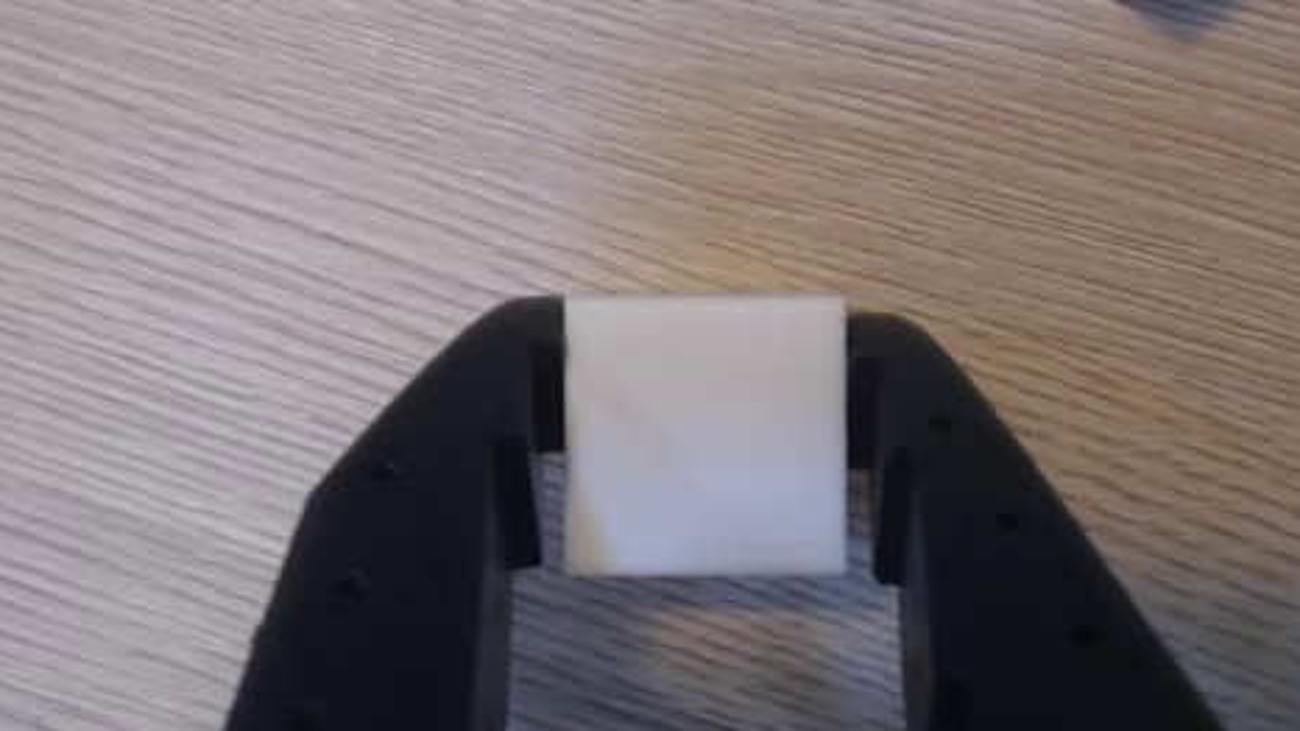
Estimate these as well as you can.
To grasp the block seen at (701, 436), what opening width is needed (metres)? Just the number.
0.027
